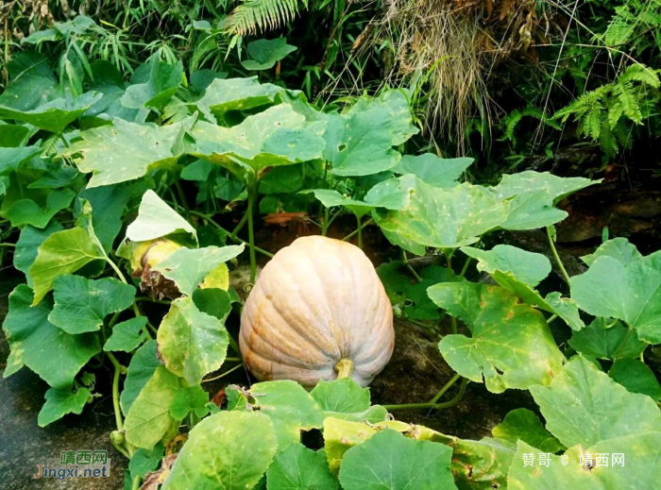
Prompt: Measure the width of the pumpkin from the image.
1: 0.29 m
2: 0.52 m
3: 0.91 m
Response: 1

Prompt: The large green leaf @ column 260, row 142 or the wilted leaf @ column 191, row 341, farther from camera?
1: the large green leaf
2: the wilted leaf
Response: 1

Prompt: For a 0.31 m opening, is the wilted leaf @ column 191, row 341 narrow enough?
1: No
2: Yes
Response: 2

